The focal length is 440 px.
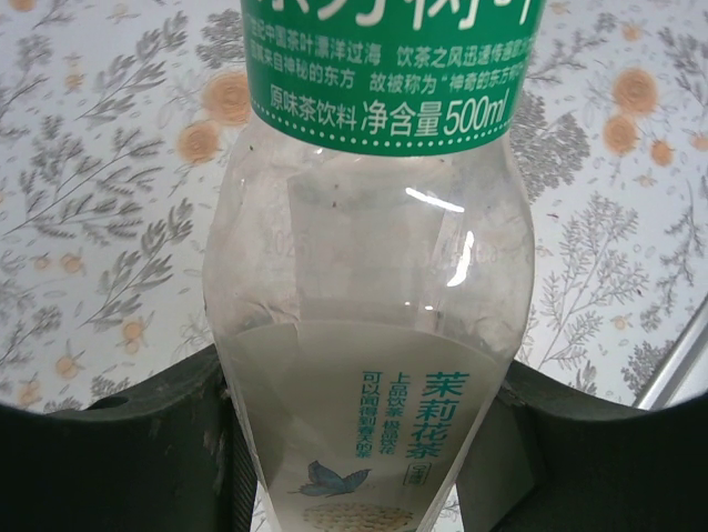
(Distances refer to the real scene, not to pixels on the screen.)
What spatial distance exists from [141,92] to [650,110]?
40.4cm

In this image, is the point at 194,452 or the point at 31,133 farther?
the point at 31,133

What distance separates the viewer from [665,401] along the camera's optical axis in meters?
0.34

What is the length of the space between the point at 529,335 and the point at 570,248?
77 mm

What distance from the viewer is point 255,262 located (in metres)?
0.07

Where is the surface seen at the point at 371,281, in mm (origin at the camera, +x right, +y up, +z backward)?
(3, -2, -66)

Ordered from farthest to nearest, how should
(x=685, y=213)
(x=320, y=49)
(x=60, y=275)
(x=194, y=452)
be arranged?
(x=685, y=213) > (x=60, y=275) > (x=194, y=452) > (x=320, y=49)

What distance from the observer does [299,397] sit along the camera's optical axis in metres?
0.07

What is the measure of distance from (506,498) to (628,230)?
34.1cm

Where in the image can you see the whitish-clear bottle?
(365, 266)

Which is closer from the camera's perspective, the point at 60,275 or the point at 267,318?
the point at 267,318

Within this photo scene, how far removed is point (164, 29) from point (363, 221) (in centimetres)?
33.5

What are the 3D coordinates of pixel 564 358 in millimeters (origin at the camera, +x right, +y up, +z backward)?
(159, -70, -328)

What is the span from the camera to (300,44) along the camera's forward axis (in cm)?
5.2

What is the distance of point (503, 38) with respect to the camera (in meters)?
0.05

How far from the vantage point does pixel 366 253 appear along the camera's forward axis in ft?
0.22

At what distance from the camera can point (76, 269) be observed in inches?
11.52

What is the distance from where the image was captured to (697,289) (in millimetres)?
348
